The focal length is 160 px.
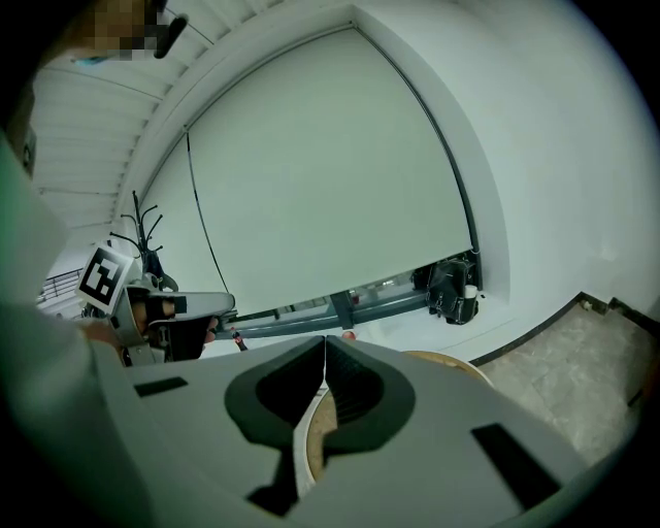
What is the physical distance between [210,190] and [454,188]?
1599 mm

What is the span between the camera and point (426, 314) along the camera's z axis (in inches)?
32.47

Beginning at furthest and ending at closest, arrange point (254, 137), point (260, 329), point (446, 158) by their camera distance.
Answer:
point (260, 329), point (254, 137), point (446, 158)

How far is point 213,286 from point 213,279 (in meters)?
0.06

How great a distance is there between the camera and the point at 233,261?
1034mm

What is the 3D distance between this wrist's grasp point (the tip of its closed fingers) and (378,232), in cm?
78.2

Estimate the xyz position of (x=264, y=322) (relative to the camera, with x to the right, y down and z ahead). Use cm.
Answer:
(-65.1, 60.5, 147.6)

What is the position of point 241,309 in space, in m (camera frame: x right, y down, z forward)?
(-0.684, 0.371, 1.119)

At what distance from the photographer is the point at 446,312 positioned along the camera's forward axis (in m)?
0.68

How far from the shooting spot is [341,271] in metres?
0.89

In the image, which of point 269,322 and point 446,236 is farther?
point 269,322

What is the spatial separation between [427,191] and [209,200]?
4.750 ft

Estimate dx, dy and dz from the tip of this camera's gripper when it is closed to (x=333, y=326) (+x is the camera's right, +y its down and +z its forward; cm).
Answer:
(4.3, 40.2, 97.0)

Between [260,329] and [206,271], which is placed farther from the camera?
[260,329]

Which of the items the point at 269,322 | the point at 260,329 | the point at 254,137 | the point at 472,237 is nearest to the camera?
the point at 472,237

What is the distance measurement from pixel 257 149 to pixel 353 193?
68.9cm

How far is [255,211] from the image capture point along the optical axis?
0.92 metres

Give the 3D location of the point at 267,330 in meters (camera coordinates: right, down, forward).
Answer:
(-0.534, 0.593, 1.263)

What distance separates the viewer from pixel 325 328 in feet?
3.59

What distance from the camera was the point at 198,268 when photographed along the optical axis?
1152 millimetres

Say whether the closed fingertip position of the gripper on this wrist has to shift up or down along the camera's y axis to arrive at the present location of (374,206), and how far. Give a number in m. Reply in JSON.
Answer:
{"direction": "up", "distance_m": 0.349}

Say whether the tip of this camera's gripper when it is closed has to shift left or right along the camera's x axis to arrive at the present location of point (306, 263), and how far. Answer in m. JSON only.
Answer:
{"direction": "left", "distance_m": 0.122}

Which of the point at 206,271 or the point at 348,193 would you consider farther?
the point at 206,271

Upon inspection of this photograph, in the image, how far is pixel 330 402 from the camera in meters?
0.49

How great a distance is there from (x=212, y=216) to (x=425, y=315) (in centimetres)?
159.7

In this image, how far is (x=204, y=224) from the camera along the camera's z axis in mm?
1028

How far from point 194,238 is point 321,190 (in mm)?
1159
